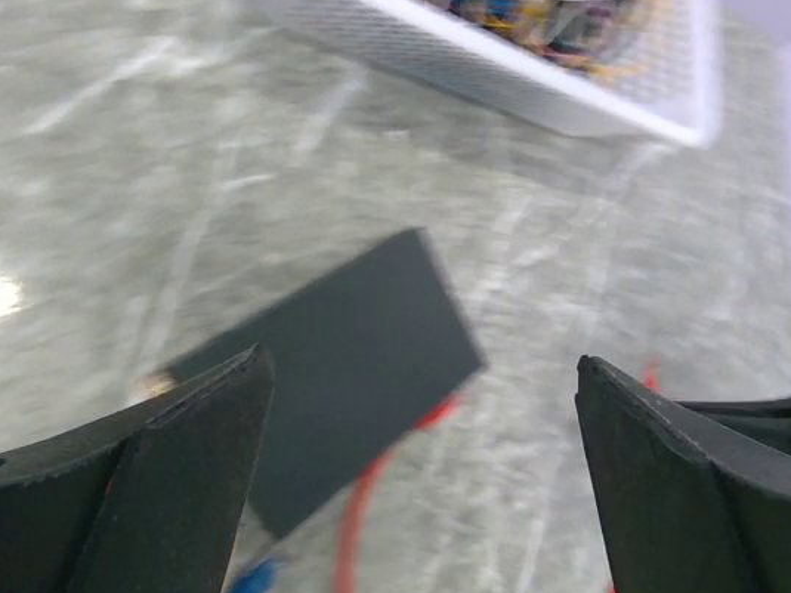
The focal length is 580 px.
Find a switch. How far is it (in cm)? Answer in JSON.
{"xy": [345, 367], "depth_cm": 30.6}
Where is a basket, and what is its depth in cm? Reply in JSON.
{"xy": [567, 86], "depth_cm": 31.8}
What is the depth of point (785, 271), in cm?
70.5
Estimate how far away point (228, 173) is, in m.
0.305
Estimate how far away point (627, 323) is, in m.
0.500
